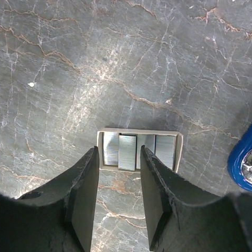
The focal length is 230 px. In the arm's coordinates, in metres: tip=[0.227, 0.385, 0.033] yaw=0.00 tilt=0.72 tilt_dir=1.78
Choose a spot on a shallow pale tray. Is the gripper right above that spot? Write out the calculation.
Shallow pale tray: at (179, 152)
Going straight down, the gripper lands at: (121, 148)
Offset right in the picture ≈ 0.040 m
Offset up in the picture ≈ -0.003 m
Picture right, in the arm's axes = (cos(yaw), sin(yaw)) = (cos(0.00), sin(0.00)) = (1.000, 0.000)
Picture up, in the arm's axes = (-sin(yaw), cos(yaw)) = (0.000, 1.000)
Move = offset right × picture right + offset up × picture up = 0.040 × (1.000, 0.000) + (-0.003) × (0.000, 1.000) = (0.040, -0.003) m
Goal = tip + move = (0.227, 0.385) + (0.040, -0.003) = (0.267, 0.382) m
Distance to move = √(0.040² + (-0.003)²) = 0.040 m
Lined up (within 0.02 m)? 0.040 ≥ 0.02, so no
